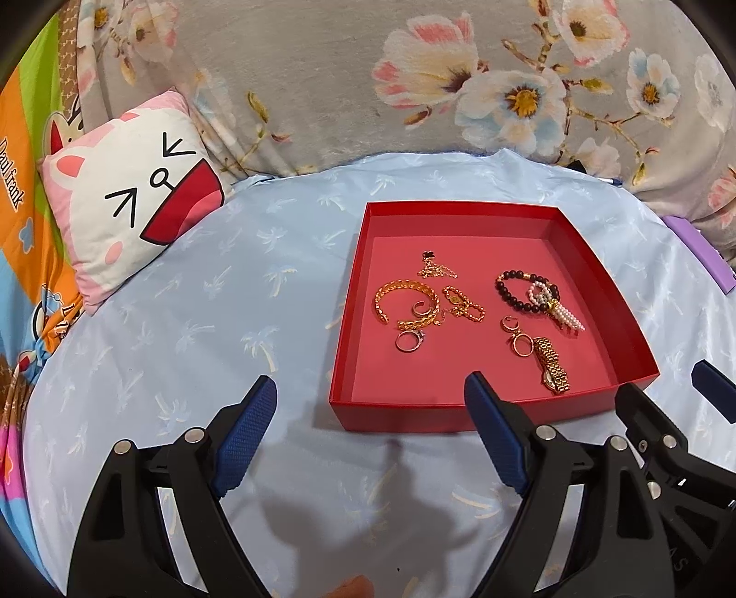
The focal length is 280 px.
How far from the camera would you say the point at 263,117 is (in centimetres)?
42.4

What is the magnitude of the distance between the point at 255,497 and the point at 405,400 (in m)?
0.13

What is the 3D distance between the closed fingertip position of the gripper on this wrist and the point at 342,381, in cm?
4.8

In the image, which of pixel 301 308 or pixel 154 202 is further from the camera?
pixel 154 202

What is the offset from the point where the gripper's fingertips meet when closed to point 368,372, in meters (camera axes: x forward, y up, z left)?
(0.082, -0.022, 0.000)

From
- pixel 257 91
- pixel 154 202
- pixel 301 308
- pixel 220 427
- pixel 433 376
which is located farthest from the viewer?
pixel 257 91

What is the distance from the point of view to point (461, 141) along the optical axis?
447mm

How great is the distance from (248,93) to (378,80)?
0.23 meters

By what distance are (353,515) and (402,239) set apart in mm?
286

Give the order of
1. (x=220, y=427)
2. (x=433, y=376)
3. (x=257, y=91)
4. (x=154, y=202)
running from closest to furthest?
(x=220, y=427) < (x=433, y=376) < (x=154, y=202) < (x=257, y=91)

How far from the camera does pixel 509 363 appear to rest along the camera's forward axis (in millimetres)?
202

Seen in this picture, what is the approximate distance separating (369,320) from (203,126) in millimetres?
555

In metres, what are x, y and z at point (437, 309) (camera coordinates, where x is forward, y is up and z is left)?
(0.245, -0.009, -0.061)

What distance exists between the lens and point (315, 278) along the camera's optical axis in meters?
0.30

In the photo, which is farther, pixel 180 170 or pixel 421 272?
pixel 180 170

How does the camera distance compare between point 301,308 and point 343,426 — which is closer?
point 343,426

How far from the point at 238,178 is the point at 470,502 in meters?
0.66

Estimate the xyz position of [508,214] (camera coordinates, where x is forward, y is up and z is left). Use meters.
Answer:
(0.299, 0.101, -0.169)

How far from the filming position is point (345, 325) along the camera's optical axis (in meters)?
0.19

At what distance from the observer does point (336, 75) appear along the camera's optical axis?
35.9 cm

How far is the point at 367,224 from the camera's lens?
305mm

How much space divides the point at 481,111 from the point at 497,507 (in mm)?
538

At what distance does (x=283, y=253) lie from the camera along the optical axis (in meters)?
0.34

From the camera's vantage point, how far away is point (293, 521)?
0.439 feet

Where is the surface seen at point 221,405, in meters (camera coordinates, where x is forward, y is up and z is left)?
(0.199, -0.087, 0.120)

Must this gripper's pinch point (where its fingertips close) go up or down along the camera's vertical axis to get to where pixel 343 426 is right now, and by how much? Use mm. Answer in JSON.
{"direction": "down", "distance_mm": 50}

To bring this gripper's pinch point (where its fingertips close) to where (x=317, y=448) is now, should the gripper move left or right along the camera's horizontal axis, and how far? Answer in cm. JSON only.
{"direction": "left", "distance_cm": 3.5}
